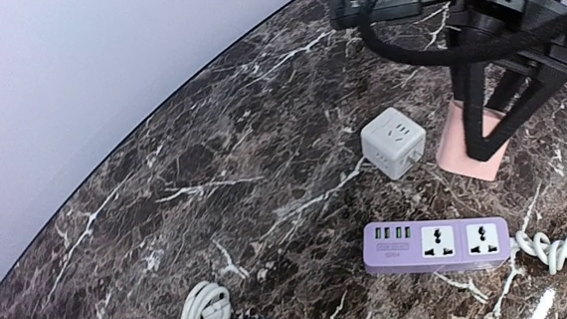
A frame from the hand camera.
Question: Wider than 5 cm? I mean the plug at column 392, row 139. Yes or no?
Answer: Yes.

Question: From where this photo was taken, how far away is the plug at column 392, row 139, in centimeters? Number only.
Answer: 37.8

